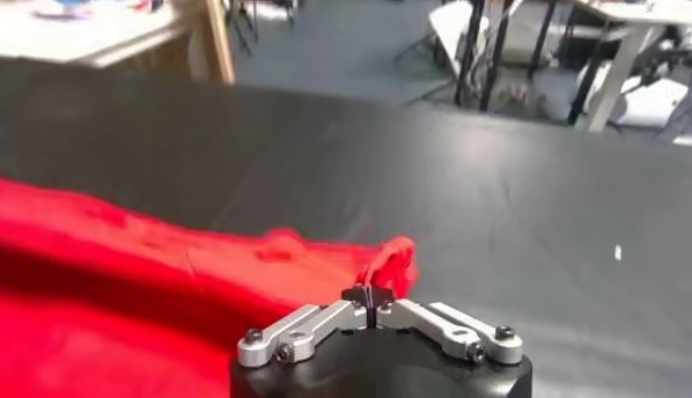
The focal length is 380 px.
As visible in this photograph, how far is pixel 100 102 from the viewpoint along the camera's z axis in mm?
542

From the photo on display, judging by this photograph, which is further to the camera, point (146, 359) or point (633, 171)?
point (633, 171)

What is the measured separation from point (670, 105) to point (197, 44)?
2510mm

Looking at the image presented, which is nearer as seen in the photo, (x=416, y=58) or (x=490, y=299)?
(x=490, y=299)

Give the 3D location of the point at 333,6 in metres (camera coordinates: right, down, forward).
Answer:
(-0.148, -2.381, 4.720)

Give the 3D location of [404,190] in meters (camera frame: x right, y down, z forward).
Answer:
(0.060, -0.009, 0.391)

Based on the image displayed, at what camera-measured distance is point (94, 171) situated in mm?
408

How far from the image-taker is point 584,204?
1.238 ft

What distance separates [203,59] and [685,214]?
1.249m

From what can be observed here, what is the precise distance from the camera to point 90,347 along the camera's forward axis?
236 mm

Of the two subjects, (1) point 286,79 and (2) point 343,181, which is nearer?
(2) point 343,181

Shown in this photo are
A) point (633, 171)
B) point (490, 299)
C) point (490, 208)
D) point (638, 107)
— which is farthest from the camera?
point (638, 107)

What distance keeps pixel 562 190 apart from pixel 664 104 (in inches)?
96.03

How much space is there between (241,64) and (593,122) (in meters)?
2.489

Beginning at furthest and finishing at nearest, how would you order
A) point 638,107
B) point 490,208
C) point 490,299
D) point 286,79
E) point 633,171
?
point 286,79 > point 638,107 > point 633,171 > point 490,208 > point 490,299

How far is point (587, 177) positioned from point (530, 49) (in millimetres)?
3368

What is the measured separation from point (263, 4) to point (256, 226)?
4.707 meters

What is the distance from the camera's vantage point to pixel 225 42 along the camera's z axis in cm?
108.7

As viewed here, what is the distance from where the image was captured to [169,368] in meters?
0.231

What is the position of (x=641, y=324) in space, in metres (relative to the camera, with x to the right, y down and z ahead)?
(0.213, 0.090, 0.268)

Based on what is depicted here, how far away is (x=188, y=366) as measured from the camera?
9.53 inches

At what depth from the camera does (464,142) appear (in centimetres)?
46.7

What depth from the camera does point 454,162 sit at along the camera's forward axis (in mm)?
434
